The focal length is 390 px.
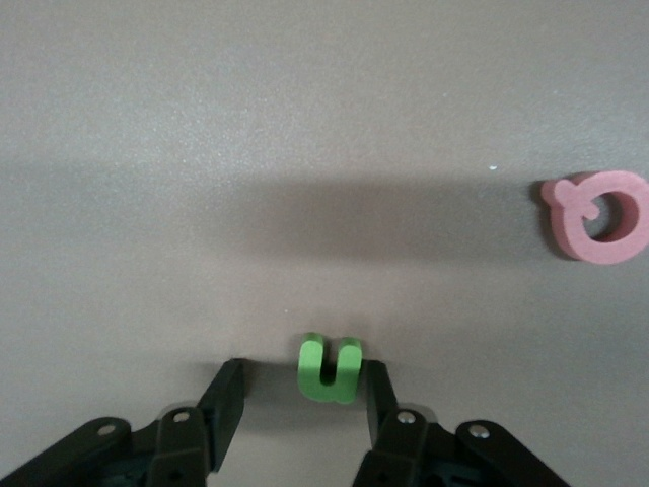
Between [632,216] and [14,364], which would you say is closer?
[632,216]

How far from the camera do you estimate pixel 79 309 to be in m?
0.154

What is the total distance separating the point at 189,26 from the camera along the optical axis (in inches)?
5.35

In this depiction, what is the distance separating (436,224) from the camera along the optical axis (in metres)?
0.145

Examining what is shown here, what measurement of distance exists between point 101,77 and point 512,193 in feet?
0.504

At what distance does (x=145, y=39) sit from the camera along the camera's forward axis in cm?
13.7

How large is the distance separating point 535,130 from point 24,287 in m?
0.202

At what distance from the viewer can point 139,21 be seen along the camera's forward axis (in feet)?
0.446

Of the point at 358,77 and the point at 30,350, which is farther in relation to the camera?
the point at 30,350

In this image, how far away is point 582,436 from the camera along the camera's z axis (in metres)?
0.157

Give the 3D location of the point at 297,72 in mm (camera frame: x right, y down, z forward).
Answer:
(-11, -62, 138)

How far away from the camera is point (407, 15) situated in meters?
0.133

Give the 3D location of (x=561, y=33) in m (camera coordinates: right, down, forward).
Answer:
(0.080, -0.073, 0.133)

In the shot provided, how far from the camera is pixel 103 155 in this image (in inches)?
5.67

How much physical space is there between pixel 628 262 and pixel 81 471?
0.185 meters

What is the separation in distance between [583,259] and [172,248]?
0.150m

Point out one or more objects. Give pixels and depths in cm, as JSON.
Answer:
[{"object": "pink letter", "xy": [598, 215], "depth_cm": 14.2}]
